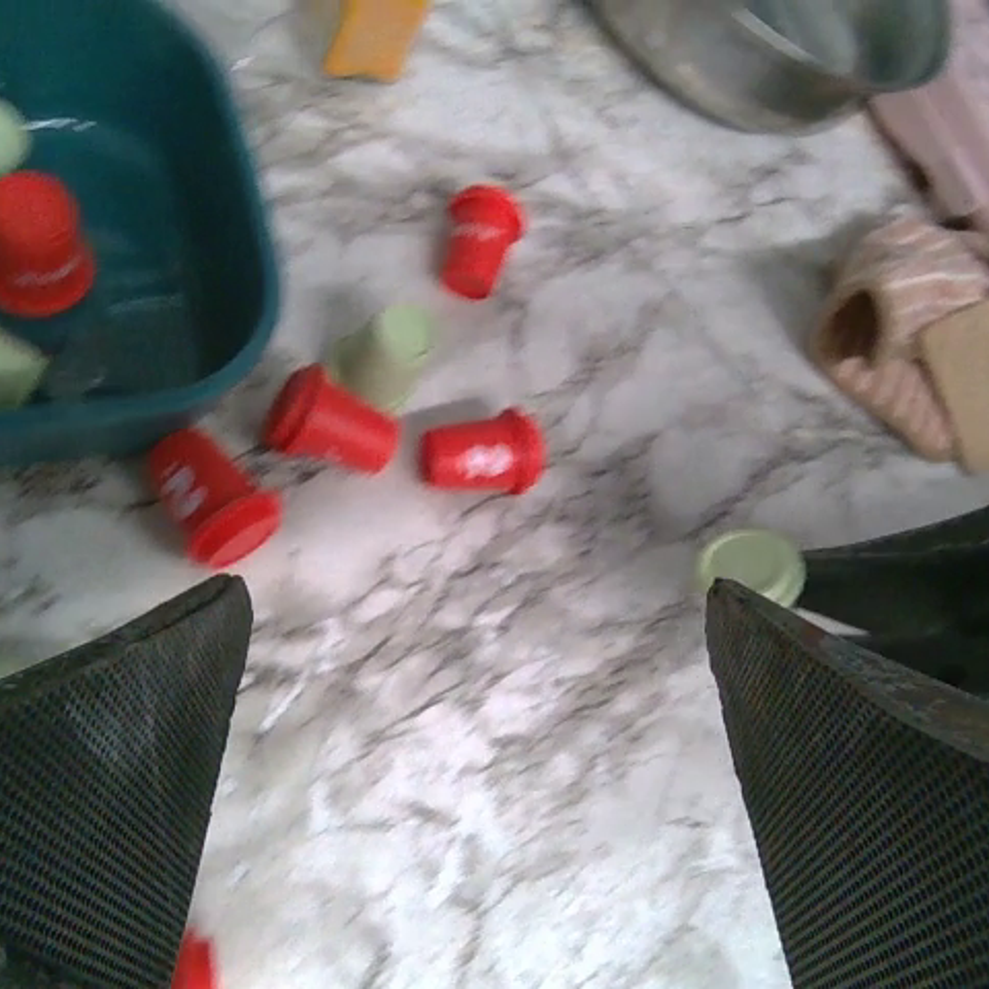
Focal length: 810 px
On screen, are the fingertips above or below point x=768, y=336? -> Below.
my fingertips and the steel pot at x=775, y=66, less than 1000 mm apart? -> Yes.
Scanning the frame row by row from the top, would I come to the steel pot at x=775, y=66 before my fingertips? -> Yes.
